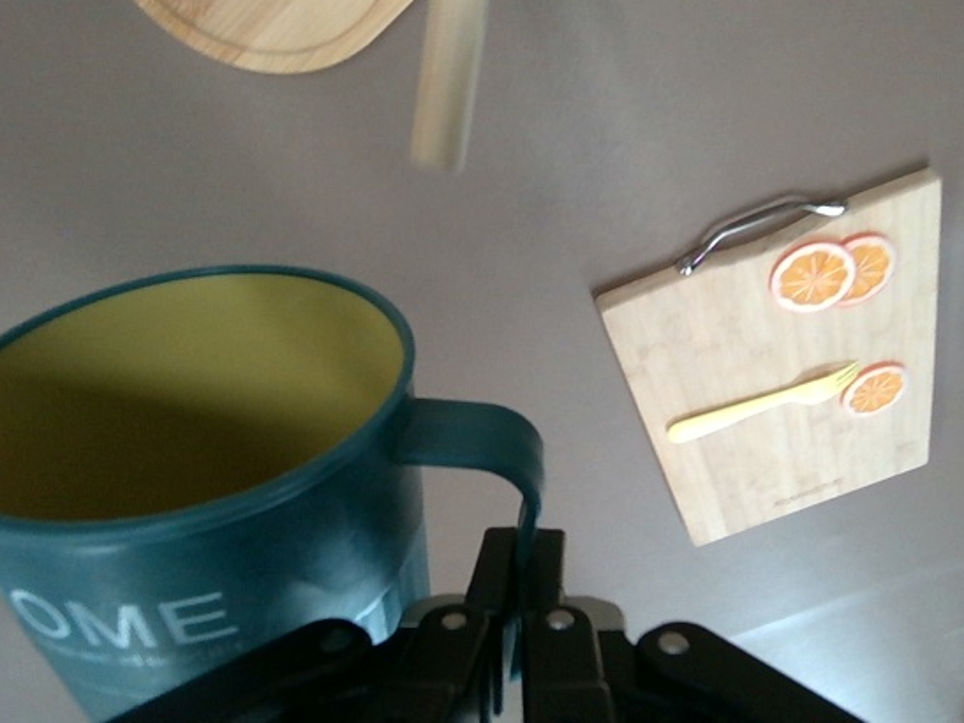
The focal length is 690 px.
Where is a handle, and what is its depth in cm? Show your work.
Location: (452, 434)
Opposite edges: (414, 400), (539, 506)
Size in the image = √((539 - 414)² + (506 - 400)²) = 164 px
Physical size ≈ 3.4 cm
Depth = focal length · physical size / size in the image = 690 · 3.4 / 164 = 14.3 cm
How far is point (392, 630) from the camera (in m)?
0.146
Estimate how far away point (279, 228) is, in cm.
39.3
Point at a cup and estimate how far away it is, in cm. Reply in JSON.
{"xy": [214, 432], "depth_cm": 18.4}
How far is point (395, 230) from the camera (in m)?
0.408
